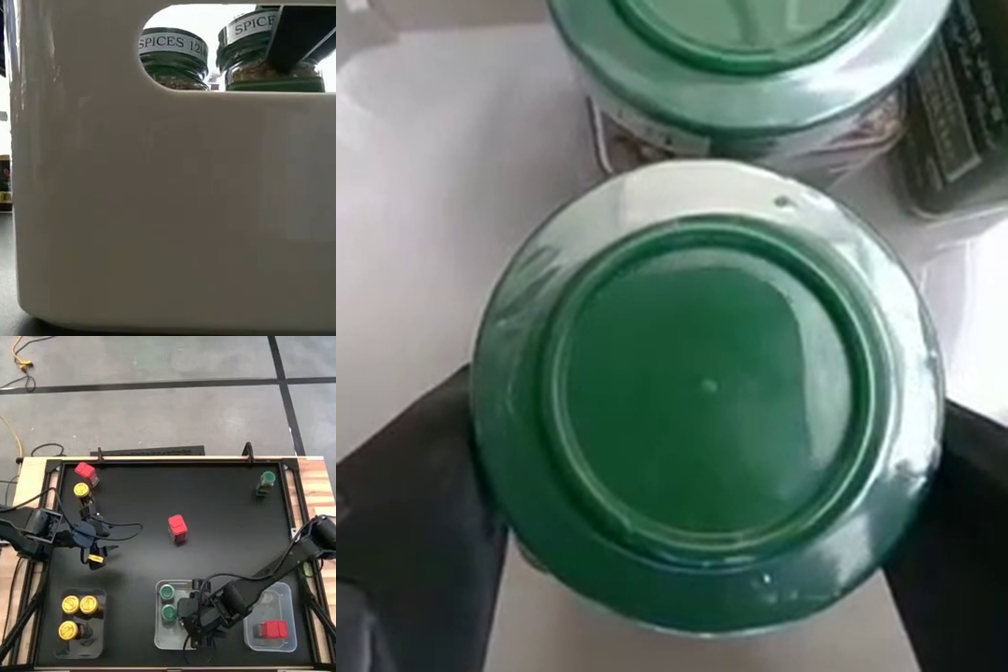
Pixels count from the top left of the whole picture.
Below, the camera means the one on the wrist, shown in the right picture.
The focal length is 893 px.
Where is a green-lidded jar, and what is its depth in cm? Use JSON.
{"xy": [711, 394], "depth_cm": 8.1}
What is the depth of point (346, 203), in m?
0.20
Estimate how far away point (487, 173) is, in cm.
20.4
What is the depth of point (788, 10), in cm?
9.0
